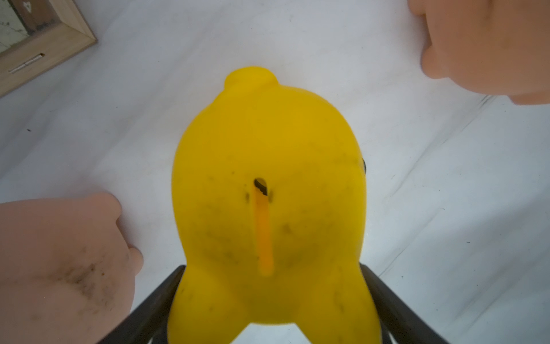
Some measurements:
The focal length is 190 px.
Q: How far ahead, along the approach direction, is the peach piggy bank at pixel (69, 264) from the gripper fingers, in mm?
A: 11 mm
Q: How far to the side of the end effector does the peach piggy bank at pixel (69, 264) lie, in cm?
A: left by 11.3 cm
